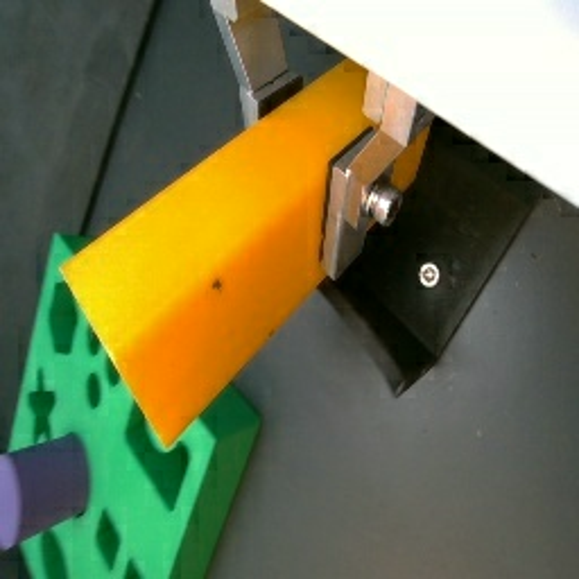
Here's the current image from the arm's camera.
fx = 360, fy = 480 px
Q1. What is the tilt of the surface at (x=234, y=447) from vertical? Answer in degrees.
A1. 0

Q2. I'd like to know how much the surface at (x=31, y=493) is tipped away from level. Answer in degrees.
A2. 88

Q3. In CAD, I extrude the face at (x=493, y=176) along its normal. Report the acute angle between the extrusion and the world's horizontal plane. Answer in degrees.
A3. 89

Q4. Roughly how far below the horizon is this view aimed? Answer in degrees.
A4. 59

